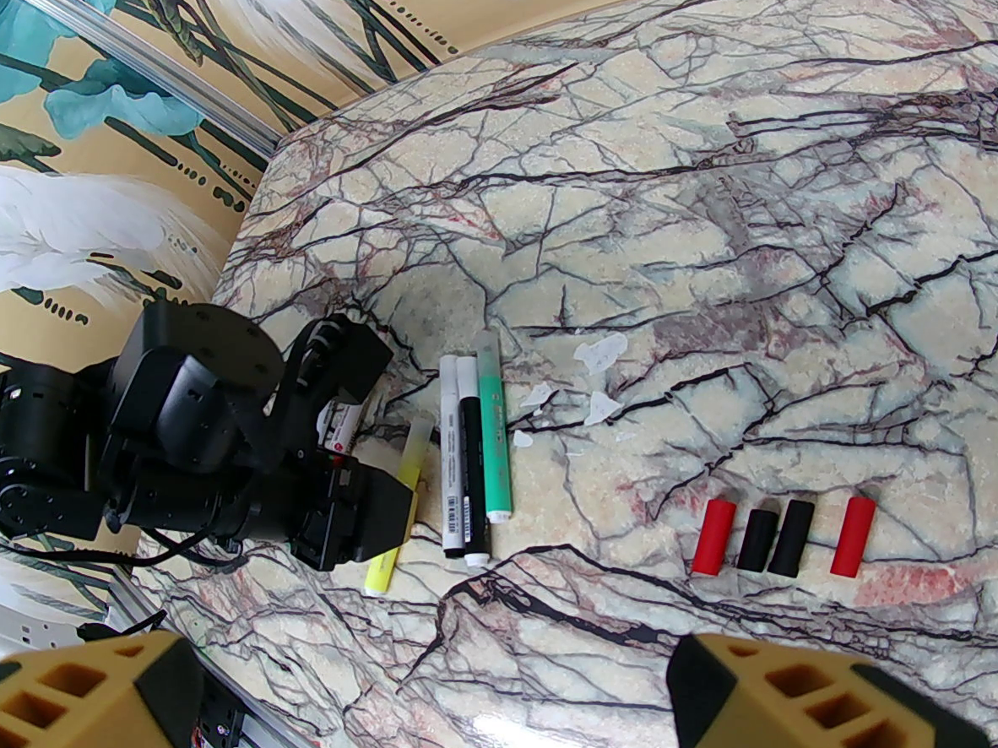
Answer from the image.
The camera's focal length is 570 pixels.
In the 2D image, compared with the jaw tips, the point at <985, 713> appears lower.
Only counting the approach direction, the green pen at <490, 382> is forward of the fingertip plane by 0.27 m.
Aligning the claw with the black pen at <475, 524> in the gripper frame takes 0.02 m right and 0.16 m down.
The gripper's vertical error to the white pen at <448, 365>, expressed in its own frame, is 0.11 m down.
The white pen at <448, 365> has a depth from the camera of 0.40 m.
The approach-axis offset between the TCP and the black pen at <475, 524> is 0.20 m.
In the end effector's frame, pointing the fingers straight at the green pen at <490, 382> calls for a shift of 0.03 m right and 0.11 m down.
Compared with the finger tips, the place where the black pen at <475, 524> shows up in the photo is higher.
